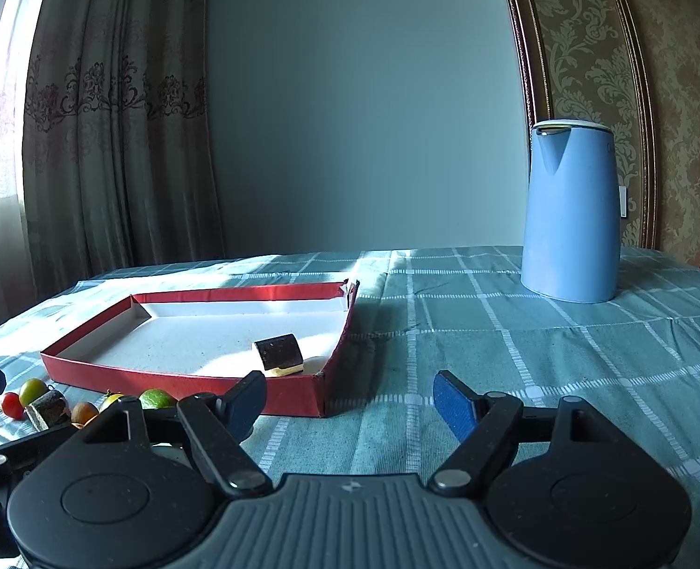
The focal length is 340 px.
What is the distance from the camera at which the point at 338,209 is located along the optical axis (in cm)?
124.0

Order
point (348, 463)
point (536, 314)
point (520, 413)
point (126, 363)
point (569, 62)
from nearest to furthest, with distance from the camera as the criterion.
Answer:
point (520, 413) < point (348, 463) < point (126, 363) < point (536, 314) < point (569, 62)

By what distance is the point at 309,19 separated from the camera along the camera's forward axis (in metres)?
1.05

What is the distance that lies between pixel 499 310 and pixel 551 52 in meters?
0.87

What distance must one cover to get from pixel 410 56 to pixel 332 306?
99.9 cm

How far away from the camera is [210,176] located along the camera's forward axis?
1.38m

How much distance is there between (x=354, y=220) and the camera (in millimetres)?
1231

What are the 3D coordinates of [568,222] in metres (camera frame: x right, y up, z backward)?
(0.270, 0.078, -0.366)

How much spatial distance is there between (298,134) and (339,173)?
229 millimetres

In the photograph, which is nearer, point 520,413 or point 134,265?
point 520,413

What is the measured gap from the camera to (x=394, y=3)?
92.3 cm

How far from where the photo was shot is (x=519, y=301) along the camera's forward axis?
1.290 feet

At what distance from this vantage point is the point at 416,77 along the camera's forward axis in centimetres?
99.2

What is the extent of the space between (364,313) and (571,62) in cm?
95.3

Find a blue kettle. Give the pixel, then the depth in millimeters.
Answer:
[572,211], 360 millimeters

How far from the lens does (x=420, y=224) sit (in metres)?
1.15

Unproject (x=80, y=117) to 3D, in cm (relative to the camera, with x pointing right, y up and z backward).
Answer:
(-84.6, 53.2, -76.0)

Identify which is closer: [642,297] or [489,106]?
[642,297]
